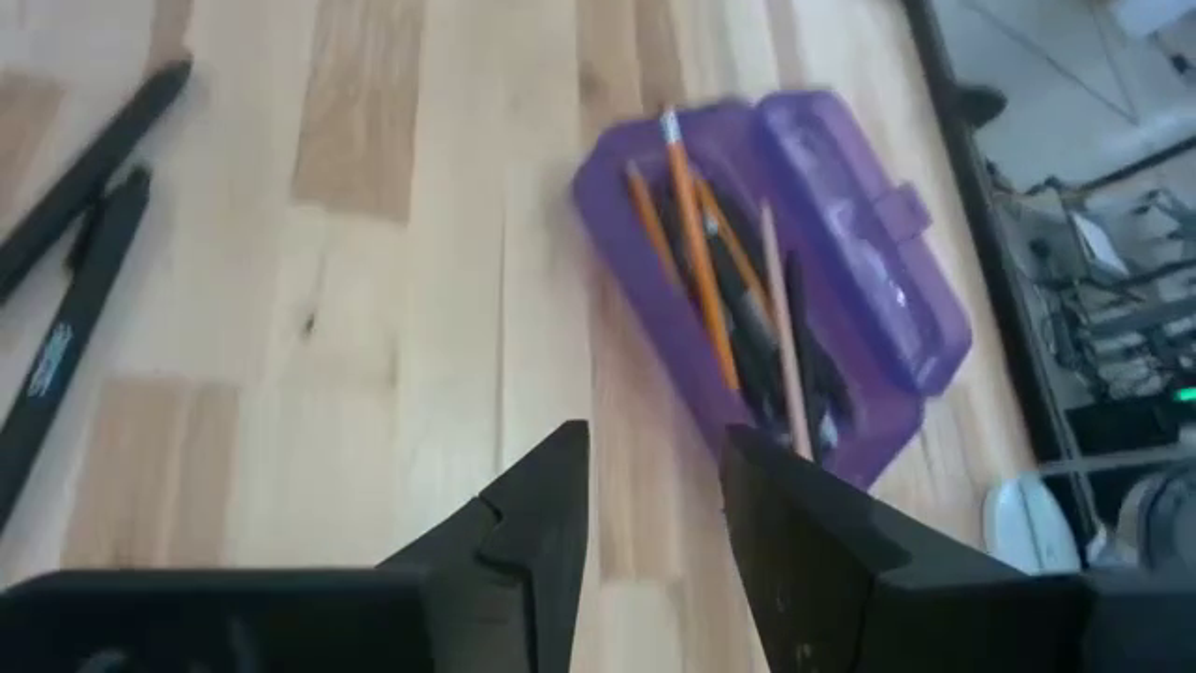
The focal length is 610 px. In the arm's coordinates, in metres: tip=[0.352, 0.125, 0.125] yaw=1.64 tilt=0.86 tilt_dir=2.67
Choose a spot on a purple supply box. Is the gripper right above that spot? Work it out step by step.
Purple supply box: at (776, 281)
Where the gripper would land: (428, 504)
Offset right in the picture: about 0.182 m
Offset up in the picture: about 0.131 m
Picture right, in the arm's axes = (cos(yaw), sin(yaw)) = (cos(1.64), sin(1.64)) = (-0.069, 0.998)
Picture up, in the arm's axes = (-sin(yaw), cos(yaw)) = (-0.998, -0.069)
Move = offset right * picture right + offset up * picture up = 0.182 * (-0.069, 0.998) + 0.131 * (-0.998, -0.069) = (-0.143, 0.173) m
New position = tip + move = (0.352, 0.125) + (-0.143, 0.173) = (0.209, 0.298) m
Distance to move = sqrt((-0.143)^2 + 0.173^2) = 0.224 m
Lined up (within 0.02 m)? 0.224 >= 0.02, so no
